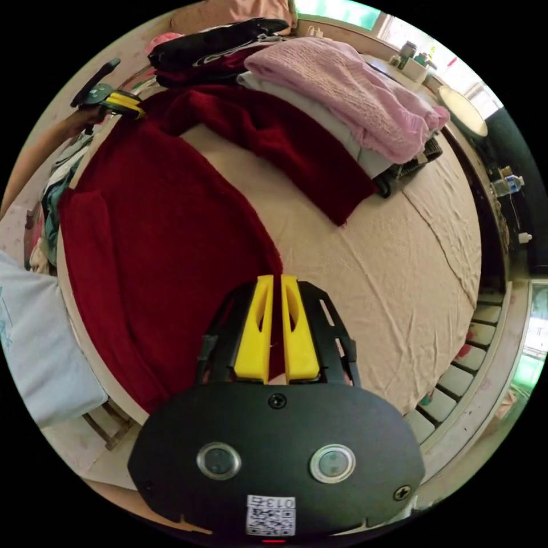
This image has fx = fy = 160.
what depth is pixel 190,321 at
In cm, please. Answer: About 19.7 cm.
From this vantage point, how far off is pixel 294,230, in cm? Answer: About 20.9 cm.
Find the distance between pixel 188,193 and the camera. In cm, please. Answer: About 18.9 cm.
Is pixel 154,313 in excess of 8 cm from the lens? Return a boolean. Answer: True
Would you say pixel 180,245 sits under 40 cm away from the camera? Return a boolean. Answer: True
